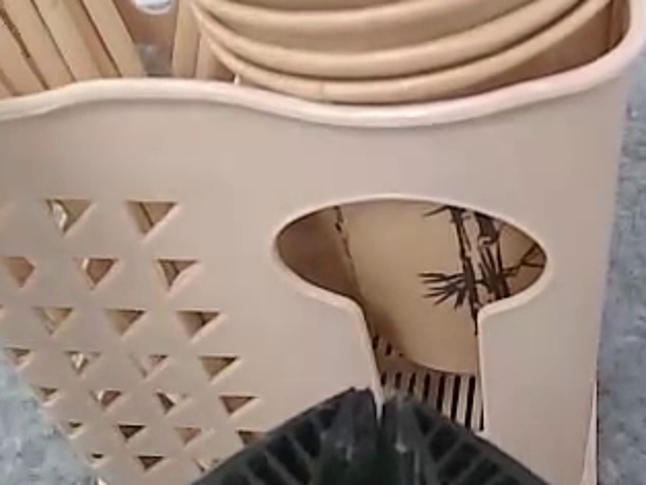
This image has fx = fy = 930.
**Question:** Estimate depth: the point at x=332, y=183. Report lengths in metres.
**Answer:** Its depth is about 0.146 metres.

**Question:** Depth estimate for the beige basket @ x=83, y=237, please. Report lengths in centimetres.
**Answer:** 17.0 centimetres from the camera.

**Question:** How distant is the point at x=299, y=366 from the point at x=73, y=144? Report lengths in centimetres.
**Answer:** 7.1 centimetres

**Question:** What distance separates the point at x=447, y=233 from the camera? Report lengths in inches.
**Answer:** The camera is 6.3 inches from the point at x=447, y=233.

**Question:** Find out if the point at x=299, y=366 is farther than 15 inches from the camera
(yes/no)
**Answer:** No

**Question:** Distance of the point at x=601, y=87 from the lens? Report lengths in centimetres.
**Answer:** Maybe 12.6 centimetres.

